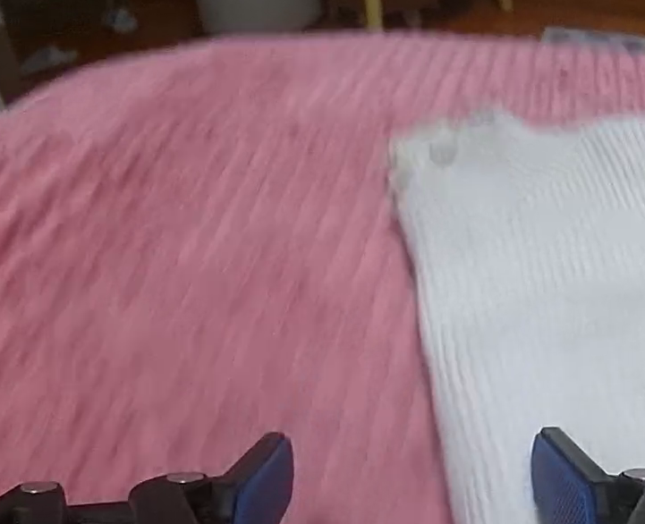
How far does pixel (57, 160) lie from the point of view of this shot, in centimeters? About 38.1 cm
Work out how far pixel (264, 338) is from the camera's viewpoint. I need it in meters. About 0.255 m
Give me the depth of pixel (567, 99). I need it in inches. About 13.0 in
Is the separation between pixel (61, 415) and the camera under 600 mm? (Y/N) Y
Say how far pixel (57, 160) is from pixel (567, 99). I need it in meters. About 0.292 m
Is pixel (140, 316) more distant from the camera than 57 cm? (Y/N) N
